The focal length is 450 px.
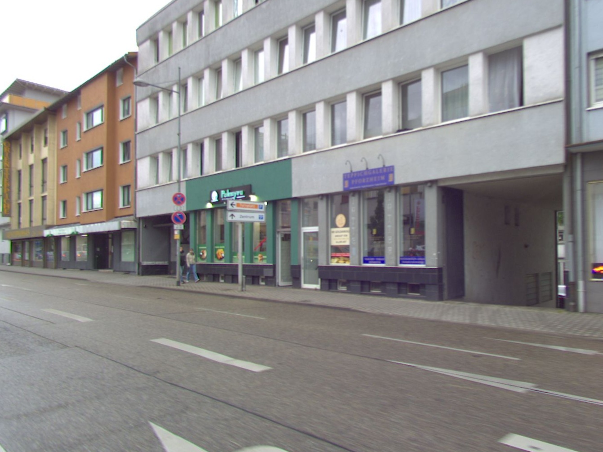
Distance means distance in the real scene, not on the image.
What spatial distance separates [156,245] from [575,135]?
23.9 m

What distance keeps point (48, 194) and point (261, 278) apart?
27.9 meters

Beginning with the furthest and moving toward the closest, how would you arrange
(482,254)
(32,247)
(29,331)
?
(32,247), (482,254), (29,331)

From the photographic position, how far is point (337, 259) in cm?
1632

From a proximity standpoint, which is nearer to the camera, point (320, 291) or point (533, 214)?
point (320, 291)

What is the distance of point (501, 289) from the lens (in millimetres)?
16406

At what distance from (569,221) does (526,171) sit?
1.69 metres

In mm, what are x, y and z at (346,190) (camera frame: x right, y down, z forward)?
(1593, -1196, 15727)

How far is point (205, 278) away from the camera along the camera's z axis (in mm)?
22987

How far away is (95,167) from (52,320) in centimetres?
2564

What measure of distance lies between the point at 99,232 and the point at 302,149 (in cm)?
1759

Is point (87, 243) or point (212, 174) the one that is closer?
point (212, 174)

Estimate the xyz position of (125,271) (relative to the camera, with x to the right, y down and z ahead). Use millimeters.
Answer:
(-10907, 2773, 29159)

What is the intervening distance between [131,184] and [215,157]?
8700 mm

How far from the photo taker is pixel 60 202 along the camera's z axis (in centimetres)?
3822

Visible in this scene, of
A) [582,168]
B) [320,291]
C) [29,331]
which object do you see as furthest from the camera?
[320,291]

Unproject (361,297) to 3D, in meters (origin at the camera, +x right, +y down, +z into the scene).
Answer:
(2.10, 2.39, 15.28)

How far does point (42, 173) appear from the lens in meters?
42.7

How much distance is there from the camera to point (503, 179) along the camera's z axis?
12202mm

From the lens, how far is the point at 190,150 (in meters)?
23.6

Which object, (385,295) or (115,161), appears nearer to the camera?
(385,295)

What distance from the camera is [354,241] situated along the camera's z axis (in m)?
15.6

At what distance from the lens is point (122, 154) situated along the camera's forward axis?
99.2ft
